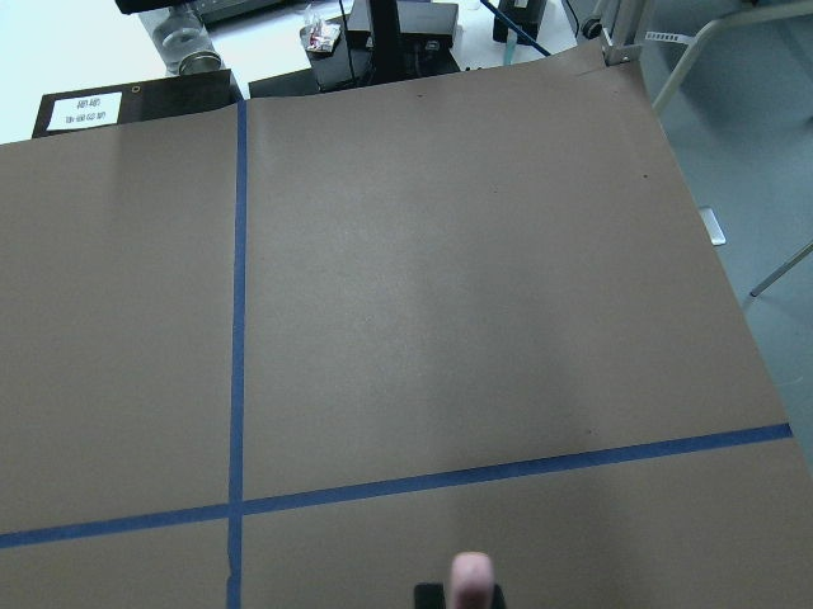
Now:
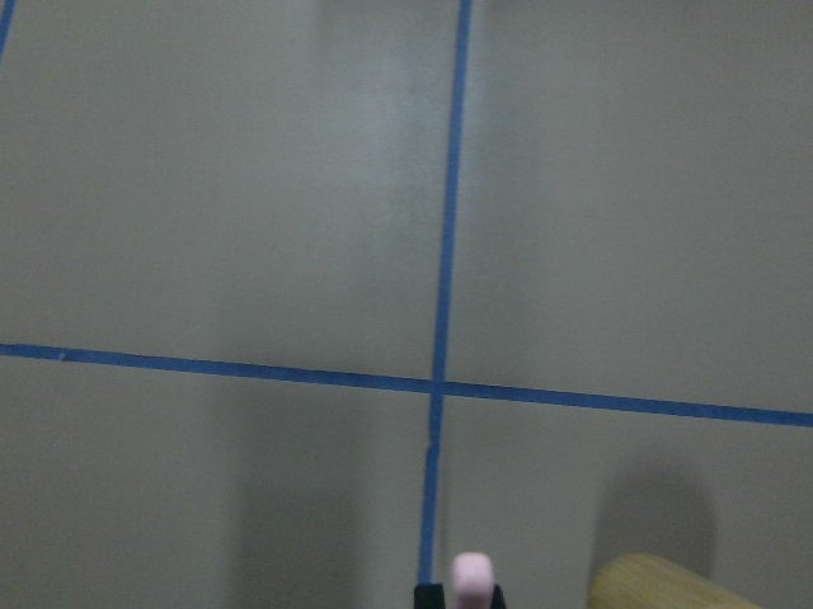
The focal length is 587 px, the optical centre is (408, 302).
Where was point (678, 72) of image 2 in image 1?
[432, 162]
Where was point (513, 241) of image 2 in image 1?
[299, 332]
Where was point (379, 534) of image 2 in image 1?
out of view
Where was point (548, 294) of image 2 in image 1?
[336, 374]
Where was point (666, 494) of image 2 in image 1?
[476, 549]
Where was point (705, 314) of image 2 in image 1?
[487, 362]
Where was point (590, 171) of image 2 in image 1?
[363, 258]
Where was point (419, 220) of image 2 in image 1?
[209, 330]
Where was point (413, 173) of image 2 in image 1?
[202, 290]
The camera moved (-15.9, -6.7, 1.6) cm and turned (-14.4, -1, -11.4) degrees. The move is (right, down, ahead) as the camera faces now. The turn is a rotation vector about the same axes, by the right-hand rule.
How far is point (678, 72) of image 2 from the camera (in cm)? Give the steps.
Same point in image 1: (432, 162)
Lens distortion: small
With the camera's turn undone = (432, 162) rotated by (14.4, 1, 11.4) degrees = (491, 3)
Shift in x = 491 - 678 = -187 px
Pixels from centre = 491 - 408 = 83 px
Depth = (focal length × move right - pixels from centre × move ahead) / shift = (587 × (-15.9) - 83 × 1.6) / (-187) = (-9333.3 - 132.8) / (-187) = -9466.1 / (-187) = 50.6 cm
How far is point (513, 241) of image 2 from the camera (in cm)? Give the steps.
Same point in image 1: (299, 332)
Lens distortion: small
With the camera's turn undone = (299, 332) rotated by (14.4, 1, 11.4) degrees = (318, 162)
Shift in x = 318 - 513 = -195 px
Pixels from centre = 318 - 408 = -90 px
Depth = (focal length × move right - pixels from centre × move ahead) / shift = (587 × (-15.9) - (-90) × 1.6) / (-195) = (-9333.3 - (-144)) / (-195) = -9189.3 / (-195) = 47.1 cm
